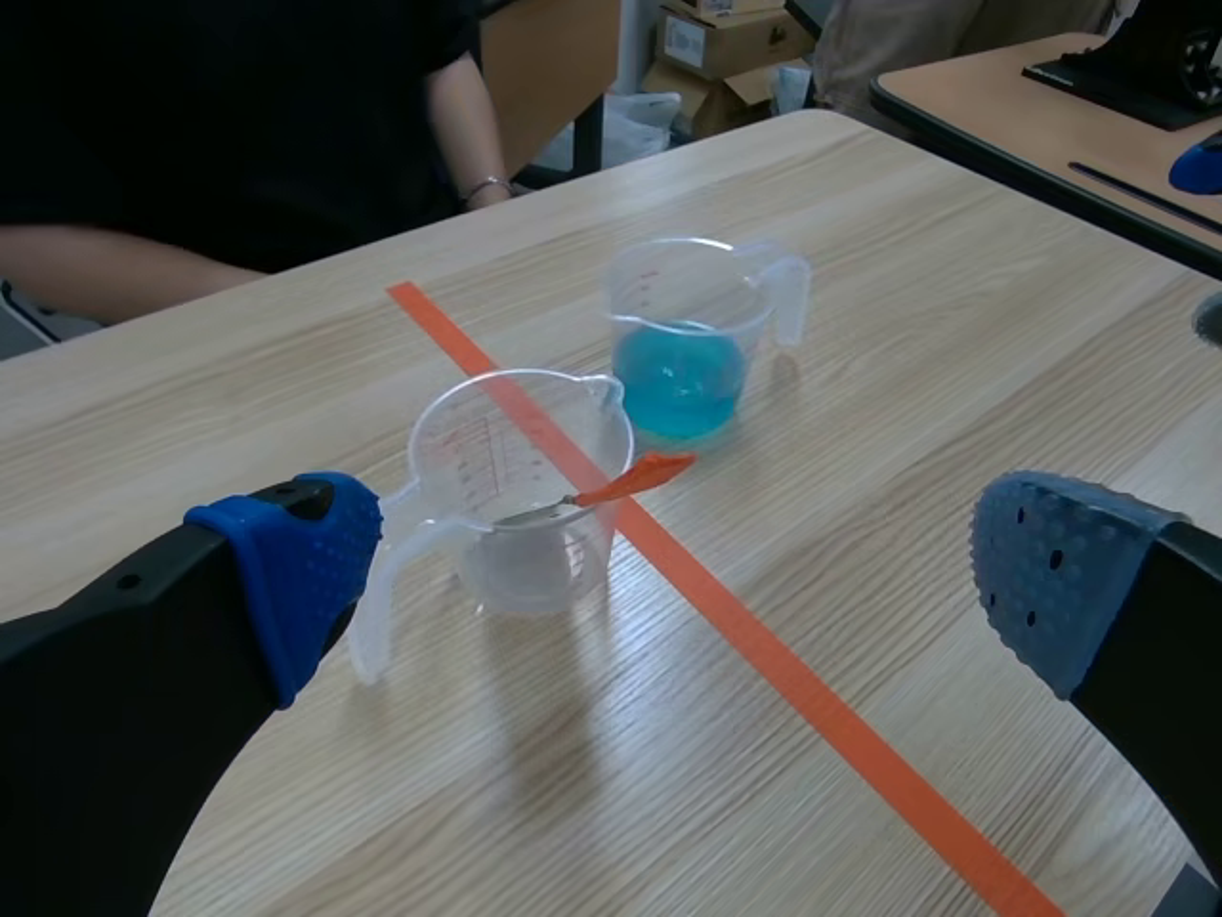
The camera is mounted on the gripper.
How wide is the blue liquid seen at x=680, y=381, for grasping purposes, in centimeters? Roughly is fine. Around 7 centimeters, I'd say.
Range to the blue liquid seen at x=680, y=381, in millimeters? It's roughly 407 millimeters from the lens.
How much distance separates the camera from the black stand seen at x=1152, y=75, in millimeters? Maybe 906 millimeters.
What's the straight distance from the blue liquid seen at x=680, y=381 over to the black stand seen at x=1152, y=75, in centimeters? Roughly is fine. I'd say 91 centimeters.
